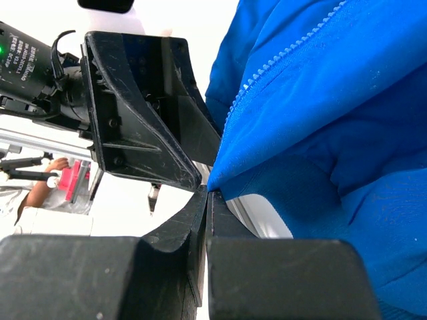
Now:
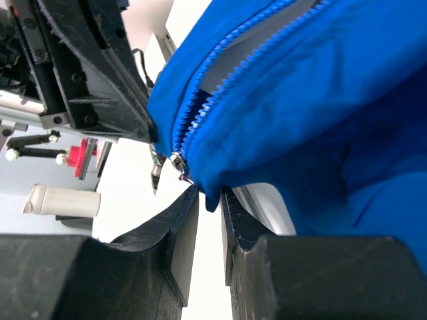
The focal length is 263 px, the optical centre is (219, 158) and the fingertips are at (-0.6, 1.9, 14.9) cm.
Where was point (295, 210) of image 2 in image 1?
[290, 216]
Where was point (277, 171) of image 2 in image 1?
[265, 184]
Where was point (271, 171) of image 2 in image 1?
[260, 184]
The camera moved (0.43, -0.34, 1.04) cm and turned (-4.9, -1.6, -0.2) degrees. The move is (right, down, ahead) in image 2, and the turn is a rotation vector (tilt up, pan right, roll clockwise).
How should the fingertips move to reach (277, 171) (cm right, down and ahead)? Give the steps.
In image 1: (265, 184)
Lens distortion: small
With the camera's turn undone = (265, 184) rotated by (4.9, 1.6, 0.2) degrees = (272, 162)
Parallax in y = 162 - 171 = -9 px, too small to triangulate
Depth ≈ 15.5 cm
Right of the camera = (x - centre x) · depth / focal length = (277 - 219) · 15.5 / 263 = 3.4 cm
Down from the camera = (y - centre y) · depth / focal length = (171 - 158) · 15.5 / 263 = 0.8 cm
Offset = (right, down, depth) - fingertips = (3.4, 0.8, 15.5) - (-0.6, 1.9, 14.9) = (4.0, -1.1, 0.6) cm
Between the fingers? maybe
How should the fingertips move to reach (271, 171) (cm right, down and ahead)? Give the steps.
In image 1: (260, 184)
Lens distortion: small
With the camera's turn undone = (260, 184) rotated by (4.9, 1.6, 0.2) degrees = (267, 162)
Parallax in y = 162 - 171 = -9 px, too small to triangulate
Depth ≈ 15.3 cm
Right of the camera = (x - centre x) · depth / focal length = (271 - 219) · 15.3 / 263 = 3.0 cm
Down from the camera = (y - centre y) · depth / focal length = (171 - 158) · 15.3 / 263 = 0.8 cm
Offset = (right, down, depth) - fingertips = (3.0, 0.8, 15.3) - (-0.6, 1.9, 14.9) = (3.6, -1.1, 0.4) cm
Between the fingers? maybe
